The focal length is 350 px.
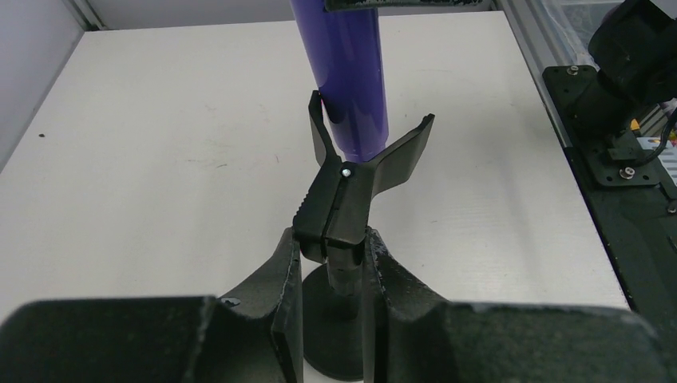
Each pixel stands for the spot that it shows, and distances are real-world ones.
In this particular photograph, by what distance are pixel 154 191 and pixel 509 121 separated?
44.9cm

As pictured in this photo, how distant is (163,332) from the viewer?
0.104 feet

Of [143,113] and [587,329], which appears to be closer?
[587,329]

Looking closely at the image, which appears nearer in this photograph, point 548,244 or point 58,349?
point 58,349

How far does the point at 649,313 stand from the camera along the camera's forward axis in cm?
31.7

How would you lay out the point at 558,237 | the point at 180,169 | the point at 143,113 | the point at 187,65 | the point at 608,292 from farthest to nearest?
the point at 187,65, the point at 143,113, the point at 180,169, the point at 558,237, the point at 608,292

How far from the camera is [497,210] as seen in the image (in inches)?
14.93

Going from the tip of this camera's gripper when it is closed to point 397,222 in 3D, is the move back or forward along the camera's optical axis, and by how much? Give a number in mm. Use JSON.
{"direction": "forward", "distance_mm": 227}

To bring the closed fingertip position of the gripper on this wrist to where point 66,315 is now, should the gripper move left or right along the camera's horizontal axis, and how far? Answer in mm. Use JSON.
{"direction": "left", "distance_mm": 26}

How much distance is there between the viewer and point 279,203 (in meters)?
0.396

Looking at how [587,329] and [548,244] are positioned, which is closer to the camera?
[587,329]

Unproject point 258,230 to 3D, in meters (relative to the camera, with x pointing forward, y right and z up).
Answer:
(0.379, -0.093, -0.039)

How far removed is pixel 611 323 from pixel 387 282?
0.186 ft

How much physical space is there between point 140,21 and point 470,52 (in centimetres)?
57.5

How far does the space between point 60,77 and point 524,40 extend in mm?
714

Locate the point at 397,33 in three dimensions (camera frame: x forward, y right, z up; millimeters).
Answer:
(543, 86, 254)

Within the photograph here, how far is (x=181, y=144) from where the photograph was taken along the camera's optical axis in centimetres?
44.6

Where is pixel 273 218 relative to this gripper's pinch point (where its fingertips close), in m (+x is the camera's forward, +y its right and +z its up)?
(0.237, -0.076, -0.008)

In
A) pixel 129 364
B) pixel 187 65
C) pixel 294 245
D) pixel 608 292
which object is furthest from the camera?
pixel 187 65

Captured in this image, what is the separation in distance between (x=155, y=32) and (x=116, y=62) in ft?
0.275

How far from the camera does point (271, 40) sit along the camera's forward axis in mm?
548

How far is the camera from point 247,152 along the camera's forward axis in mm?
434

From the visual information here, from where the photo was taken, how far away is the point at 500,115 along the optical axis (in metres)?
0.449

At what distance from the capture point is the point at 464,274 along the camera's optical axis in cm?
34.4

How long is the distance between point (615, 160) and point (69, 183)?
651mm

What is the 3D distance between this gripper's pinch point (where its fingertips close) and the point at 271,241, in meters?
0.237

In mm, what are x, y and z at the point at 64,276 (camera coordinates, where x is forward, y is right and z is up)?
(361, -295, -86)
